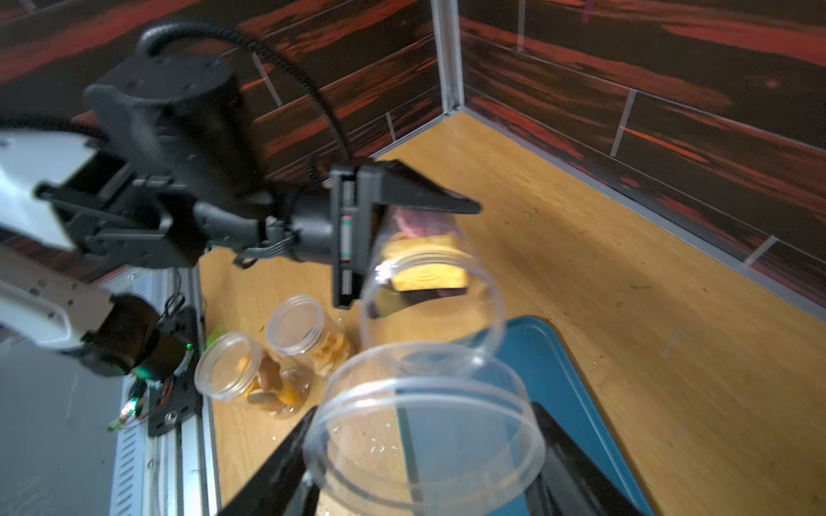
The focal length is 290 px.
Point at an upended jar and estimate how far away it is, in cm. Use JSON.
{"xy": [251, 379], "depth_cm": 32.1}
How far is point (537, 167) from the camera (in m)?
0.580
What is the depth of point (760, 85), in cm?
30.4
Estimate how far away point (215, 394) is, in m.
0.303
